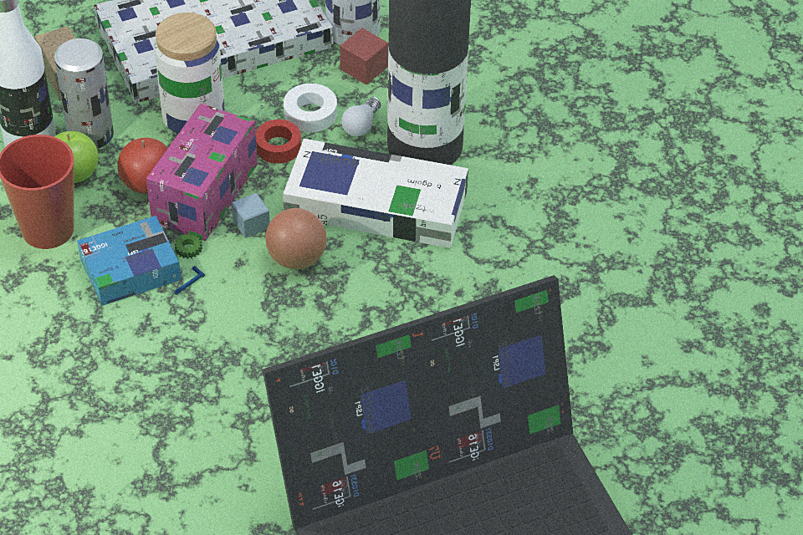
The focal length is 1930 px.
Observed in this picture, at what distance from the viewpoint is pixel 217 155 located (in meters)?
2.129

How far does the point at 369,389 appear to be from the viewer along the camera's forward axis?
72.77 inches

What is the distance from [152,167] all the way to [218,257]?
12.7cm

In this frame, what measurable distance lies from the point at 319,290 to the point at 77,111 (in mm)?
350

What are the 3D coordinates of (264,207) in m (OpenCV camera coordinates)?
(-0.151, -0.066, 2.136)

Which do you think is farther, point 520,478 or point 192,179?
point 192,179

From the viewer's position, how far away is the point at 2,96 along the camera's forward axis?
214.6 cm

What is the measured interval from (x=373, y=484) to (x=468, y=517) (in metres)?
0.099

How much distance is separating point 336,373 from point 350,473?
0.384 feet

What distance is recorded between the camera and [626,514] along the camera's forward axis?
1.920 m

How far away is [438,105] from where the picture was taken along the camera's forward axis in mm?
2138

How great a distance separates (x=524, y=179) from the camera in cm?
221.2

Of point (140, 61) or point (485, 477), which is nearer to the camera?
point (485, 477)

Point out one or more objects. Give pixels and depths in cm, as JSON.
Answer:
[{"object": "box", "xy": [378, 192], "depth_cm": 214.1}, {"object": "jar", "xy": [187, 67], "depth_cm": 215.7}]

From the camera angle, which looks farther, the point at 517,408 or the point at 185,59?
the point at 185,59

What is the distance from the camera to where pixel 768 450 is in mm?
1973

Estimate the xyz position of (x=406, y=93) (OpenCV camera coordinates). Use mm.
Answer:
(5, -192, 2131)

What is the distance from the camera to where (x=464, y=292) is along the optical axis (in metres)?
2.102
